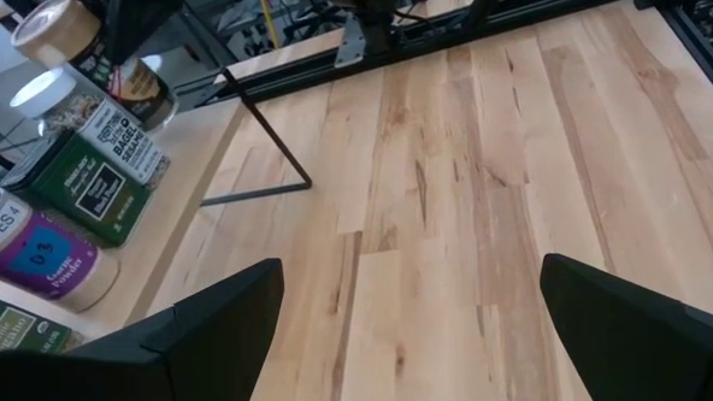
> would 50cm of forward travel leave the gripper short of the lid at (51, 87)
nope
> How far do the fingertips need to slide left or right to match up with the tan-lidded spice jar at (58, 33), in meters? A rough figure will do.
0.26 to the left
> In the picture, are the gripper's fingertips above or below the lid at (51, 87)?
below
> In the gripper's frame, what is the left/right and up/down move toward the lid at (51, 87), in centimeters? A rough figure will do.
25 to the left / 4 up
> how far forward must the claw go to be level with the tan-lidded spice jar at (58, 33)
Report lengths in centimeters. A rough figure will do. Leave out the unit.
23
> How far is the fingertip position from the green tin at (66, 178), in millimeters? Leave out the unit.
288
